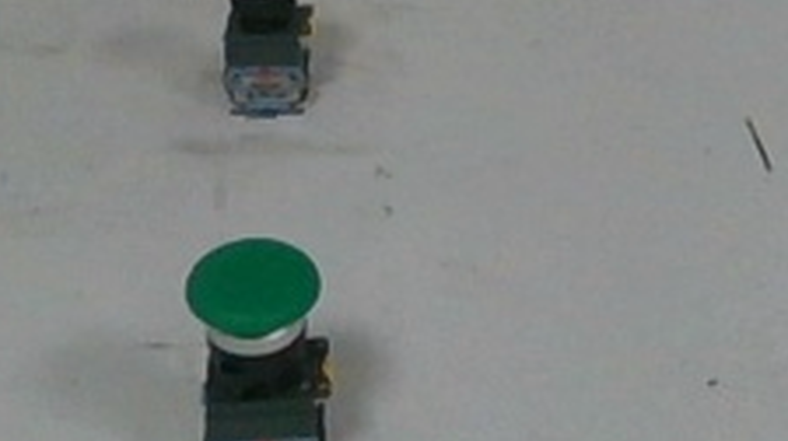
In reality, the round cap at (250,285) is 36mm wide.
